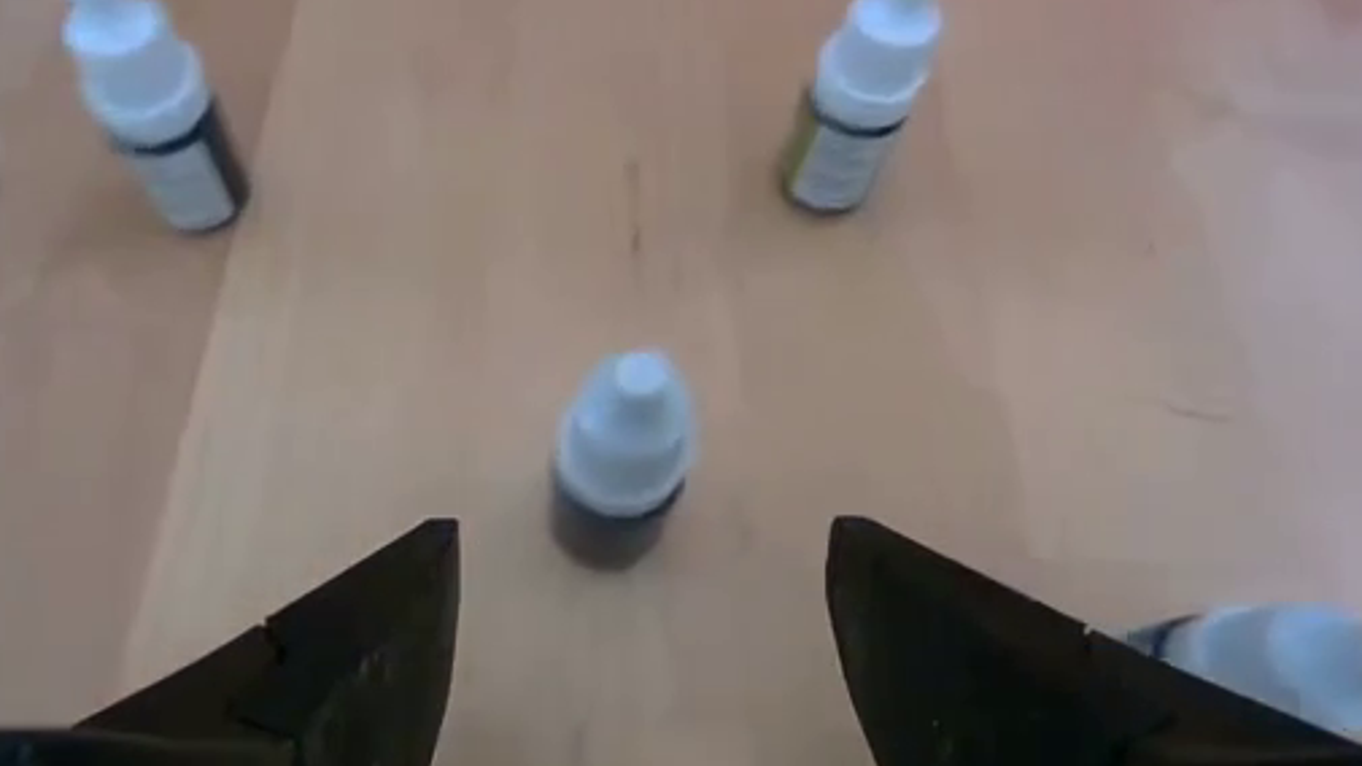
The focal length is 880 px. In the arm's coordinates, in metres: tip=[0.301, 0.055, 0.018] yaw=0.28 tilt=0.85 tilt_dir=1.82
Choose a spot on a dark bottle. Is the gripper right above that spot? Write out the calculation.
Dark bottle: at (621, 446)
Going straight down, the gripper lands at: (635, 618)
Offset right in the image ≈ -0.004 m
Offset up in the image ≈ 0.011 m
Image right, in the arm's axes = (cos(yaw), sin(yaw)) = (cos(0.28), sin(0.28)) = (0.961, 0.276)
Image up, in the arm's axes = (-sin(yaw), cos(yaw)) = (-0.276, 0.961)
Move = offset right × image right + offset up × image up = -0.004 × (0.961, 0.276) + 0.011 × (-0.276, 0.961) = (-0.007, 0.009) m
Target = tip + move = (0.301, 0.055) + (-0.007, 0.009) = (0.294, 0.064) m
Distance to move = √((-0.007)² + 0.009²) = 0.011 m
Lined up (within 0.02 m)? 0.011 < 0.02, so yes
